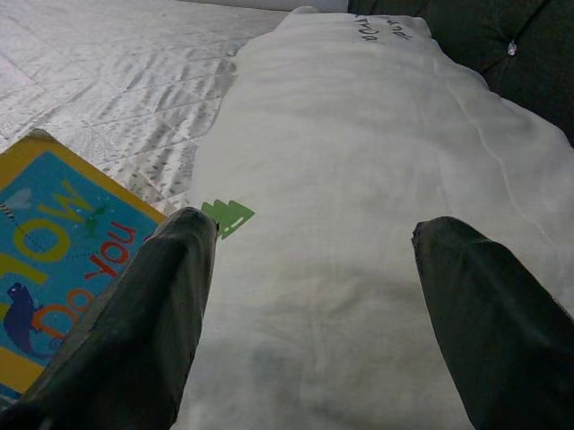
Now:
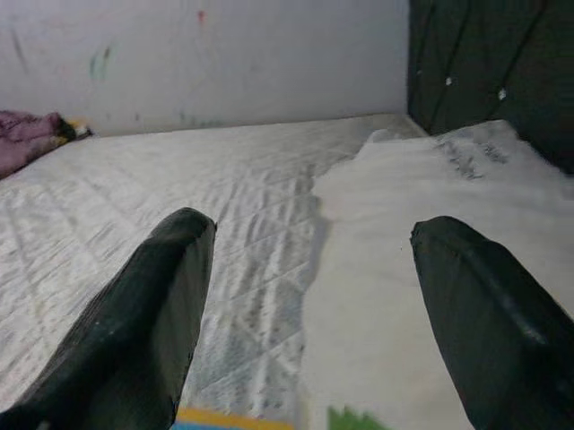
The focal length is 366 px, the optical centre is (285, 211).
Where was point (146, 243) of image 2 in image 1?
on the gripper
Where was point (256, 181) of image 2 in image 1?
[178, 55]
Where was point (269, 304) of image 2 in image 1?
[173, 161]
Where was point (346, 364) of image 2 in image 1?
[225, 173]
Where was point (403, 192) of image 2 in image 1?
[310, 50]
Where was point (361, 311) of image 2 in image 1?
[248, 136]
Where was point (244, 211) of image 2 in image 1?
[159, 81]
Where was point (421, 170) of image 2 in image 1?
[331, 35]
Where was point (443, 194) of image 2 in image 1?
[344, 53]
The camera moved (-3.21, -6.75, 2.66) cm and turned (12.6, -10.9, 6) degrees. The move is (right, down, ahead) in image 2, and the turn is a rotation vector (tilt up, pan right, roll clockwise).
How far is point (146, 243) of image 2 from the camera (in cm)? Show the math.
Same point in image 1: it moves with the camera, so can't triangulate
Depth ≈ 7.6 cm
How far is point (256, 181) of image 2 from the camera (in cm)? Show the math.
Same point in image 1: (178, 55)
Lens distortion: small
Corrected for the turn = (178, 55) rotated by (-12.6, 10.9, -6) degrees = (245, 154)
Shift in y = 154 - 181 = -27 px
Pixels from centre = 154 - 211 = -57 px
Depth = (focal length · move down - pixels from centre · move ahead) / shift = (366 · (-6.75) - (-57) · 2.66) / (-27) = (-2470.5 - (-151.62)) / (-27) = -2318.88 / (-27) = 85.9 cm
